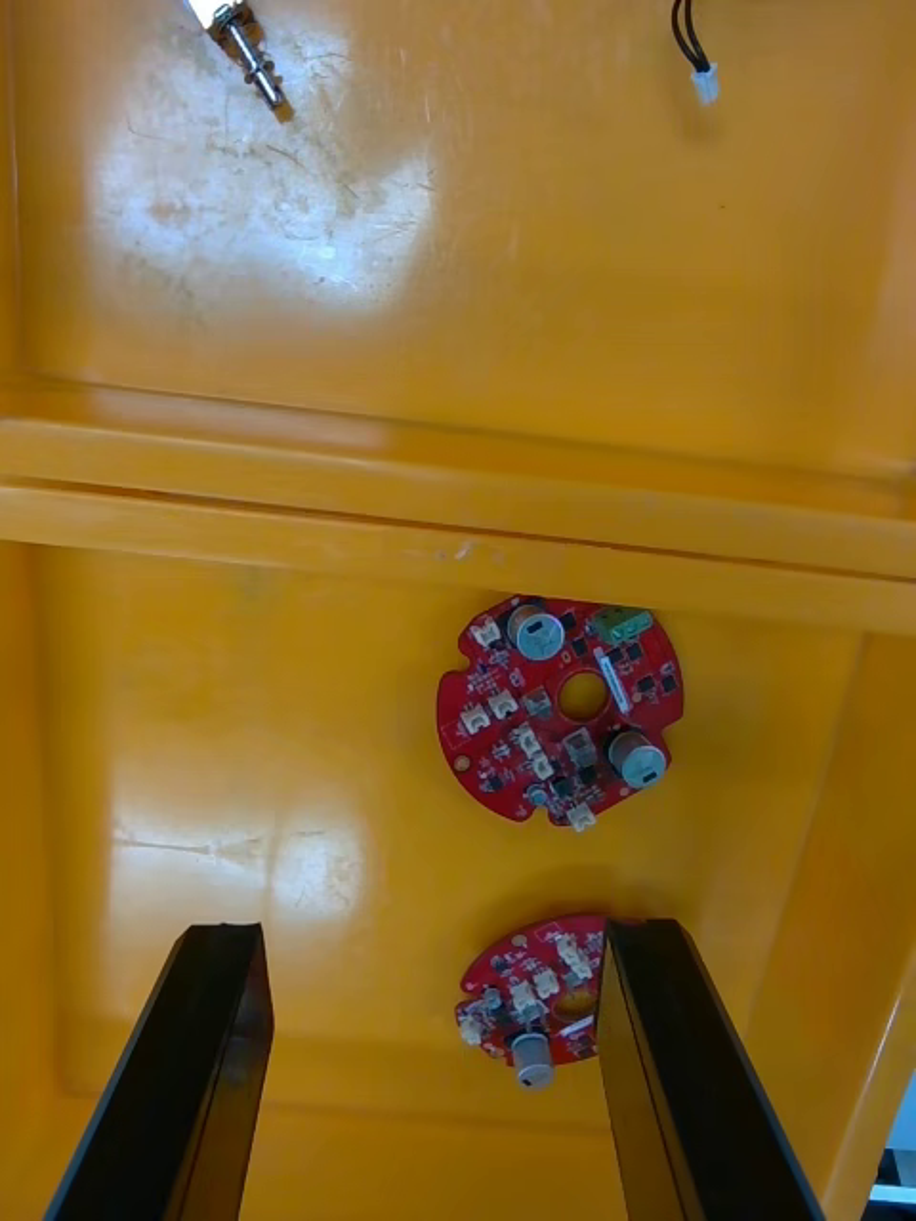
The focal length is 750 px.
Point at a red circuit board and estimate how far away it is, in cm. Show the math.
Position in the image: (495, 765)
Edges: (437, 700), (671, 722)
Size in the image = √((671 - 437)² + (722 - 700)²) = 235 px
Real size ≈ 8.8 cm
Distance = focal length × real size / size in the image = 750 × 8.8 / 235 = 28.1 cm
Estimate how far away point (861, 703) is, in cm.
27.3
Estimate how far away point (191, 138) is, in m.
0.225
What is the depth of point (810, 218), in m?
0.233
